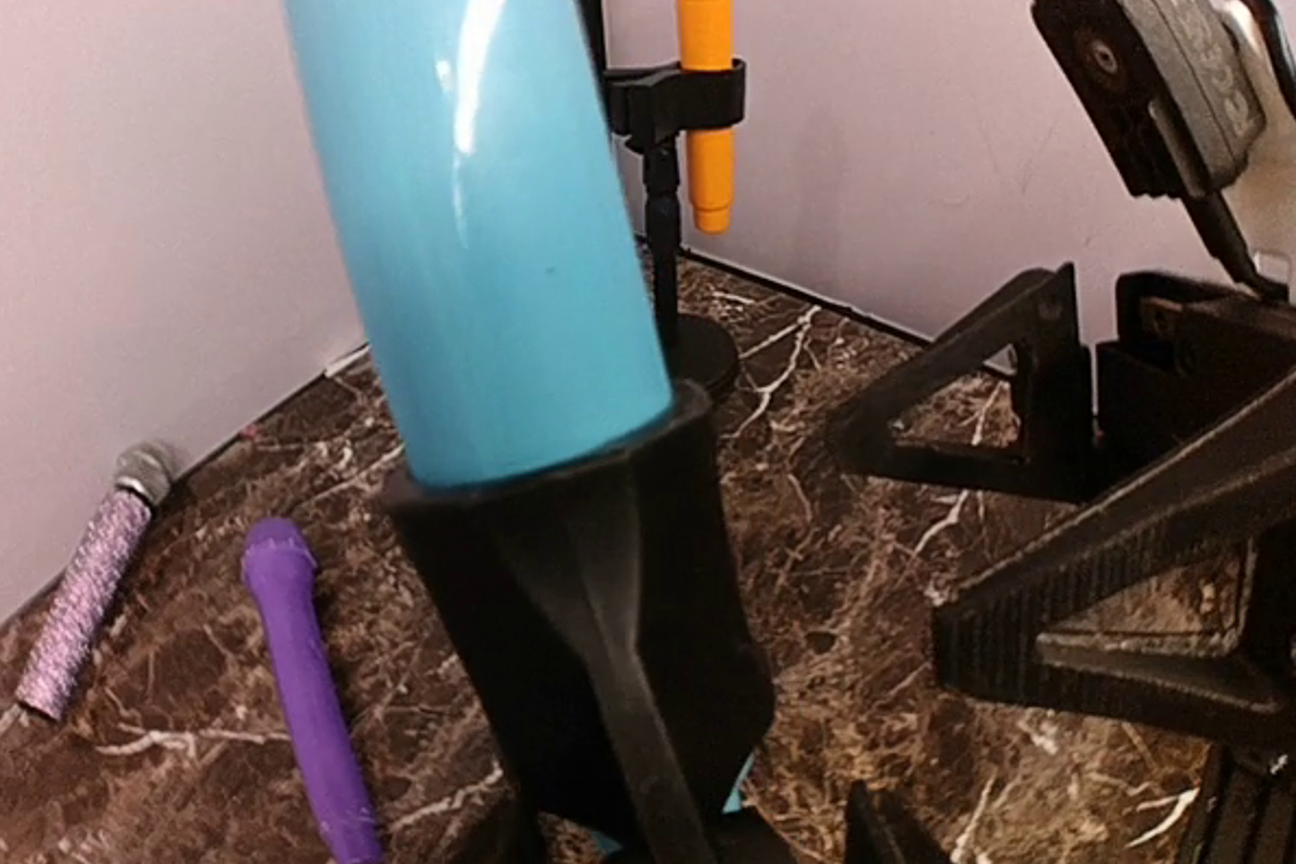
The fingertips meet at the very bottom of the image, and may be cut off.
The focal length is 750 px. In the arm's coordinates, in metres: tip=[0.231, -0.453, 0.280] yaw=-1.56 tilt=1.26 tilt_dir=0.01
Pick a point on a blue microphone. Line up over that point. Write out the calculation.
Blue microphone: at (467, 192)
Where the gripper would land: (694, 830)
Offset right in the picture ≈ -0.022 m
Offset up in the picture ≈ 0.036 m
Picture right, in the arm's axes = (cos(yaw), sin(yaw)) = (cos(-1.56), sin(-1.56)) = (0.011, -1.000)
Picture up, in the arm's axes = (-sin(yaw), cos(yaw)) = (1.000, 0.011)
Move = offset right × picture right + offset up × picture up = -0.022 × (0.011, -1.000) + 0.036 × (1.000, 0.011) = (0.036, 0.022) m
Goal = tip + move = (0.231, -0.453) + (0.036, 0.022) = (0.267, -0.431) m
Length of the move = √(0.036² + 0.022²) = 0.042 m
Lined up before moving (within 0.02 m)? 0.042 ≥ 0.02, so no
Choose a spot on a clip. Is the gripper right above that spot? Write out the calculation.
Clip: at (587, 606)
Where the gripper would land: (694, 830)
Offset right in the picture ≈ -0.010 m
Offset up in the picture ≈ 0.009 m
Picture right, in the arm's axes = (cos(yaw), sin(yaw)) = (cos(-1.56), sin(-1.56)) = (0.011, -1.000)
Picture up, in the arm's axes = (-sin(yaw), cos(yaw)) = (1.000, 0.011)
Move = offset right × picture right + offset up × picture up = -0.010 × (0.011, -1.000) + 0.009 × (1.000, 0.011) = (0.009, 0.010) m
Goal = tip + move = (0.231, -0.453) + (0.009, 0.010) = (0.240, -0.443) m
Length of the move = √(0.009² + 0.010²) = 0.013 m
Lined up (within 0.02 m)? 0.013 < 0.02, so yes
